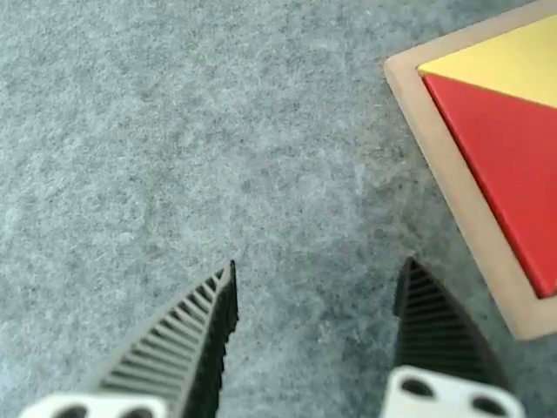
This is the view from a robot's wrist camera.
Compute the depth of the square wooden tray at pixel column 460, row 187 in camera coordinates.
14.4 centimetres
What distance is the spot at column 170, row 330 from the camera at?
9.2 centimetres
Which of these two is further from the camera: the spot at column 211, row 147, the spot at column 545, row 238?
The spot at column 211, row 147
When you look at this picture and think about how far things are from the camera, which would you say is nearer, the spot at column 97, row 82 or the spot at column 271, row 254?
The spot at column 271, row 254
